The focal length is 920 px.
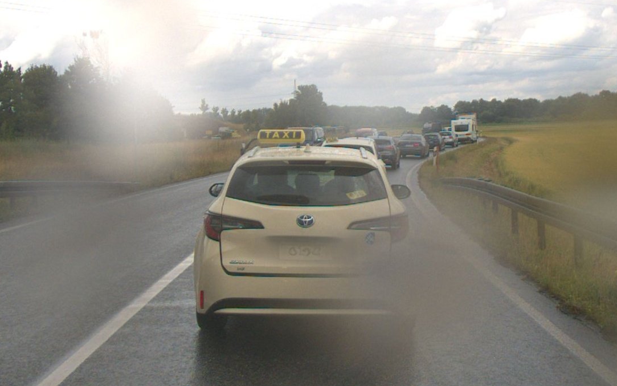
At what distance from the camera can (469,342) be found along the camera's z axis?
7.00m

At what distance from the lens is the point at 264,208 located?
6.50m

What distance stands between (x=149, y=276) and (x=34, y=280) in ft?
4.01

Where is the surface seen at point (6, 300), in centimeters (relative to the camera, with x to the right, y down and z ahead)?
(-285, 96, 882)

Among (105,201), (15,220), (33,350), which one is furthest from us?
(105,201)

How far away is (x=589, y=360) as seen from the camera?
6.64m

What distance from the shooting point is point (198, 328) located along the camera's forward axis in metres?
6.66

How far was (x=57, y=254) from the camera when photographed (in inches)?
495

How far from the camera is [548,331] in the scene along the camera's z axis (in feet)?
24.6

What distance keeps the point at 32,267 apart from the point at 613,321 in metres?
6.83

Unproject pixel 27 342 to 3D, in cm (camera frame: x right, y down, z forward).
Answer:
(-213, 108, 708)

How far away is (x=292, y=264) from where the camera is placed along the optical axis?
643cm

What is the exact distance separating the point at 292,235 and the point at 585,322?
3193mm

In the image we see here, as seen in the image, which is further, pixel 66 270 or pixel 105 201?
pixel 105 201

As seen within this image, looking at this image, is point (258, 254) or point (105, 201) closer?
point (258, 254)

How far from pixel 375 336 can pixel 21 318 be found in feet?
10.4

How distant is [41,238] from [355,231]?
29.2ft

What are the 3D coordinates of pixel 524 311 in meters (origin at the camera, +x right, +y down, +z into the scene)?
(1.95, 1.01, 8.35)

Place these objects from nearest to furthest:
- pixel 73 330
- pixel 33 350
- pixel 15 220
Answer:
pixel 33 350
pixel 73 330
pixel 15 220

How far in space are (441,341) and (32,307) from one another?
402cm

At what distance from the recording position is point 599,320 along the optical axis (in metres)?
7.88

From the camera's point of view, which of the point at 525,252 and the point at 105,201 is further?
the point at 105,201

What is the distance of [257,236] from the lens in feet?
21.2
